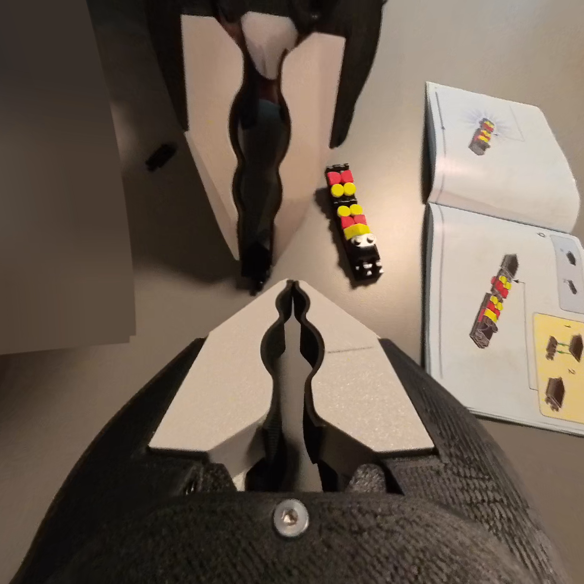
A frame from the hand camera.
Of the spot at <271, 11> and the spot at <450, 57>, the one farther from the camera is the spot at <450, 57>.
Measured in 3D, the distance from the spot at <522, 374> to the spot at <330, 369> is 5.7 in.
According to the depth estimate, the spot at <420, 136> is 9.4 in from the camera.
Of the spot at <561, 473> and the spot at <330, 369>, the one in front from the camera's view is the spot at <330, 369>.
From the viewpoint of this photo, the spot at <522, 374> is 6.5 in away.
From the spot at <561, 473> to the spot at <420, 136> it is 9.2 in.
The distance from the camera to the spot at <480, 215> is 8.1 in.
